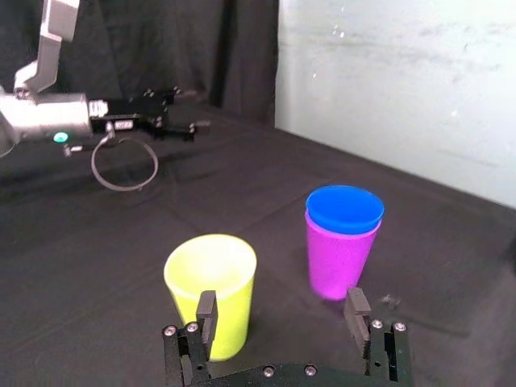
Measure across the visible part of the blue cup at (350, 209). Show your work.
True size ≈ 6.4 cm
Edges: (306, 207), (384, 212)
Size in pixels = √((384 − 306)² + (212 − 207)²) = 78 px
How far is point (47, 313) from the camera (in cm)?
28.7
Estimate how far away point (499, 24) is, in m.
0.574
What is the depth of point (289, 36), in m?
0.949
